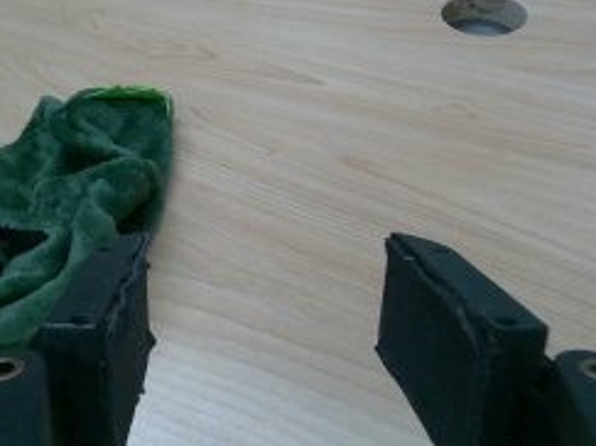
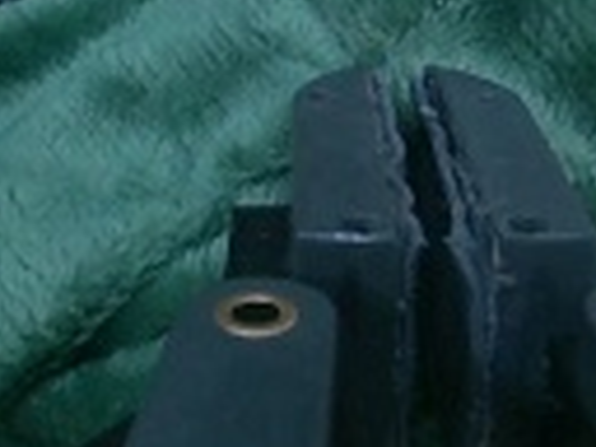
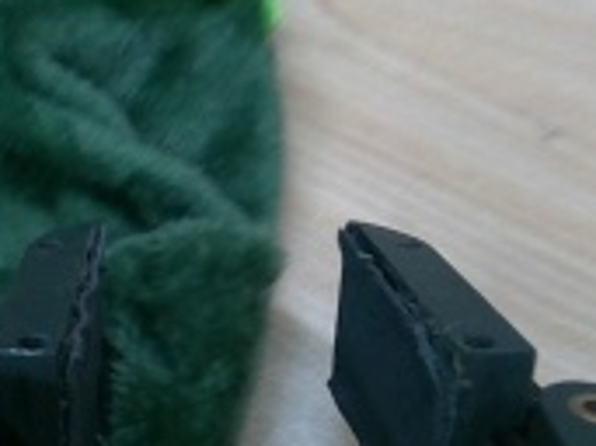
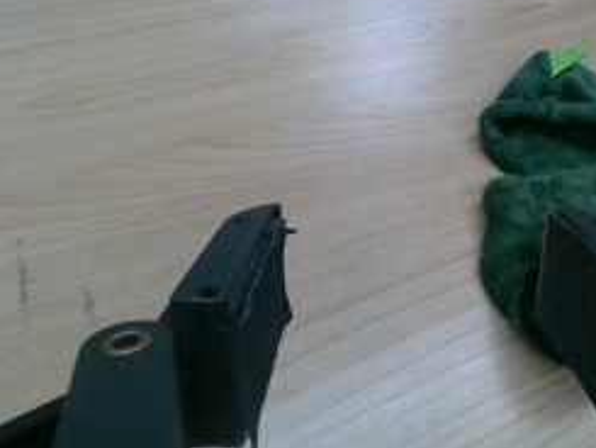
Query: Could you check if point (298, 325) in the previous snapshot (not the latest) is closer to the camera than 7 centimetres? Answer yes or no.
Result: No
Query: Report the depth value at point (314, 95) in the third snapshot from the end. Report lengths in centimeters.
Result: 9.3 centimetres
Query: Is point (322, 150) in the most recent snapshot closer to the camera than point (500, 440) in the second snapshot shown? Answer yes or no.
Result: No
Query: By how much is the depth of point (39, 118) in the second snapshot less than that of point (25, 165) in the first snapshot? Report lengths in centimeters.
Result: 15.2 centimetres
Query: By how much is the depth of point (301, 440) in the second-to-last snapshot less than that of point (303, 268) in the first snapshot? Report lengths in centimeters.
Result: 10.3 centimetres
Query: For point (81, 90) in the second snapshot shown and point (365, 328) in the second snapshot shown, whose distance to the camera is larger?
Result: Point (81, 90) in the second snapshot shown
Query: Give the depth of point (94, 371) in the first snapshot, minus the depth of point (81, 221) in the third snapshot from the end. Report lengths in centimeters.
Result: -3.0 centimetres
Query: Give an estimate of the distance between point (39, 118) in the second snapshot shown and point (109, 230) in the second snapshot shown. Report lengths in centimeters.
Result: 2.1 centimetres
